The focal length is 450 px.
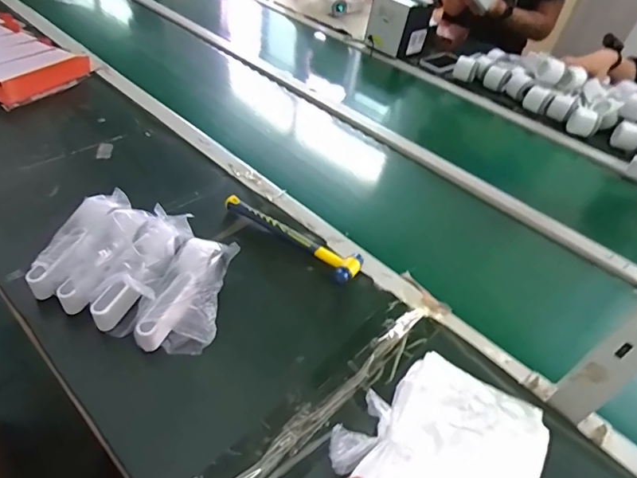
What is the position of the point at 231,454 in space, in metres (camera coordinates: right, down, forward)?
(-0.094, 0.231, 0.479)

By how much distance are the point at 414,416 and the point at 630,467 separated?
0.881ft

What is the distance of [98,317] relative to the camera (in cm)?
54.2

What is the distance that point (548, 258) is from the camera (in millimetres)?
920

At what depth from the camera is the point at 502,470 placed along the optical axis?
45.8 centimetres

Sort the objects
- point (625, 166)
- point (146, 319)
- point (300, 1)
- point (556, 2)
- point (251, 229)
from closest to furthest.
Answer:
point (146, 319) < point (251, 229) < point (625, 166) < point (556, 2) < point (300, 1)

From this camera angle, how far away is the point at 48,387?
128.6cm

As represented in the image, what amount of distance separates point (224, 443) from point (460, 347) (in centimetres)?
32.2

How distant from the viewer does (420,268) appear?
114.0cm

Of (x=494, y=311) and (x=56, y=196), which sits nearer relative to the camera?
(x=56, y=196)

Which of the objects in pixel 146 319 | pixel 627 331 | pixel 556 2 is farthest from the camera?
pixel 556 2

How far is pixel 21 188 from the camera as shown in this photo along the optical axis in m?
0.777

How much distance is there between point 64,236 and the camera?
1.964 ft

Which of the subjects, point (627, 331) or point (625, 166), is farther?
point (625, 166)

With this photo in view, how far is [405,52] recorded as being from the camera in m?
1.315

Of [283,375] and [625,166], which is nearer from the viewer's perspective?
[283,375]

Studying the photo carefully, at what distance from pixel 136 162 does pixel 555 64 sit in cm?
103.7

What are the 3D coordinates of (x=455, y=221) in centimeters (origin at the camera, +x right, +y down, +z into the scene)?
(31.2, -3.9, 105.6)

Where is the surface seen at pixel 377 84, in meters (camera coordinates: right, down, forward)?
(0.183, -0.484, 1.423)

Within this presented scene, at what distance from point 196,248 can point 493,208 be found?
655 millimetres

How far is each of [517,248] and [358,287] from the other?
469 millimetres

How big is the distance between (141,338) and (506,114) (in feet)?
3.414

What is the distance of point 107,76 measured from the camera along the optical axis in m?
0.997
